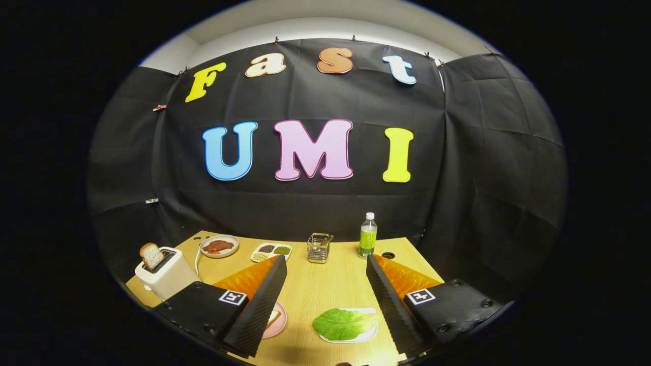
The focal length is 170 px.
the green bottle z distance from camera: 574 mm.
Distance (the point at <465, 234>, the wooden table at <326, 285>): 820 mm.
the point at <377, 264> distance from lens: 120 mm.
